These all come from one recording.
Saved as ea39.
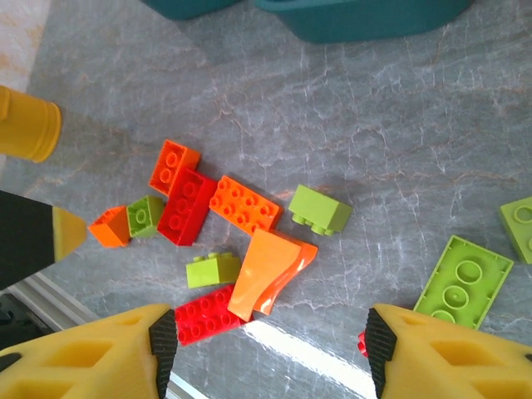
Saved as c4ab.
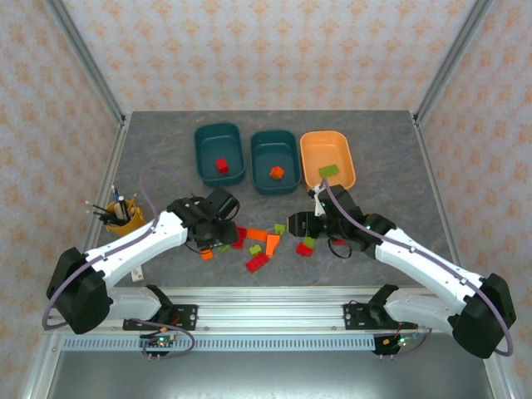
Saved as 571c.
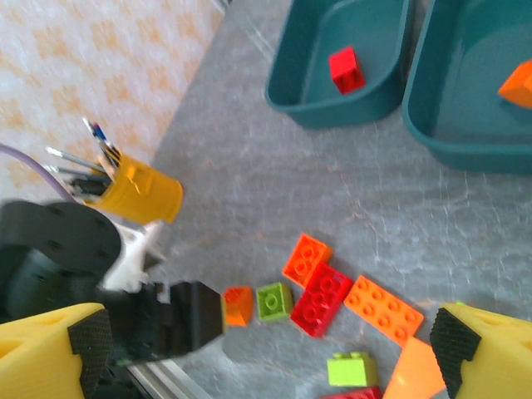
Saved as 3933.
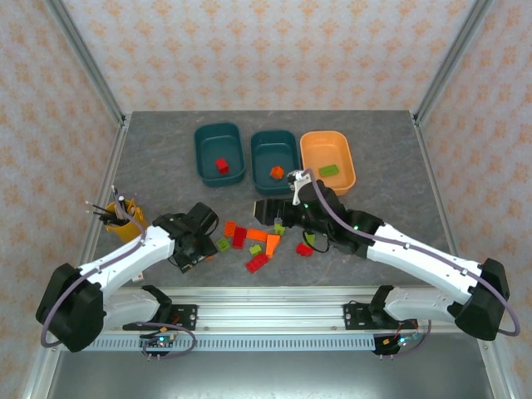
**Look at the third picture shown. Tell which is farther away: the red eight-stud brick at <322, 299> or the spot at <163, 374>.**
It would be the spot at <163, 374>.

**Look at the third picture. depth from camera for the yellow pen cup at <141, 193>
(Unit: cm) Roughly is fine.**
Around 46 centimeters.

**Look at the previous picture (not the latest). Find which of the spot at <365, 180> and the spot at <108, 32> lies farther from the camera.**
The spot at <108, 32> is the farther one.

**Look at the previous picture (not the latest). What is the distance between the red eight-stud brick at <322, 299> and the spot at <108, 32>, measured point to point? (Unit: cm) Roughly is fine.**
The distance is about 61 centimeters.

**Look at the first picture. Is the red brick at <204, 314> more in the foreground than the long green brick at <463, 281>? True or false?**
false

